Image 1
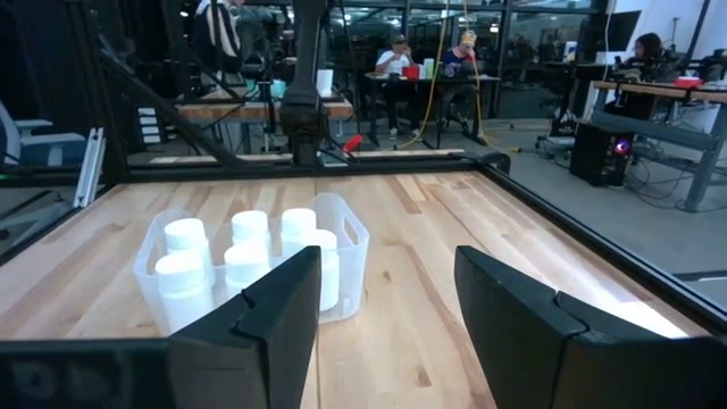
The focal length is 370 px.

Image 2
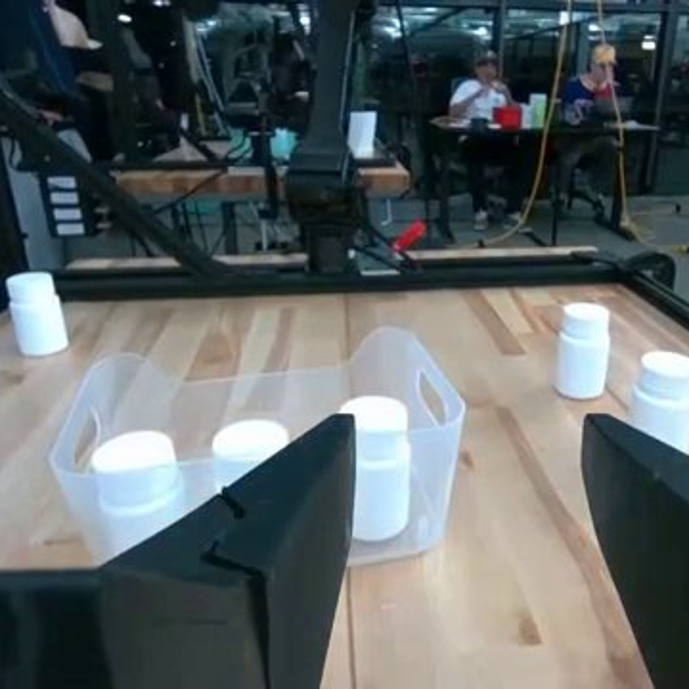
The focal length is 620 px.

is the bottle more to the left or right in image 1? left
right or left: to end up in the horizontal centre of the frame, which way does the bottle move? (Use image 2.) left
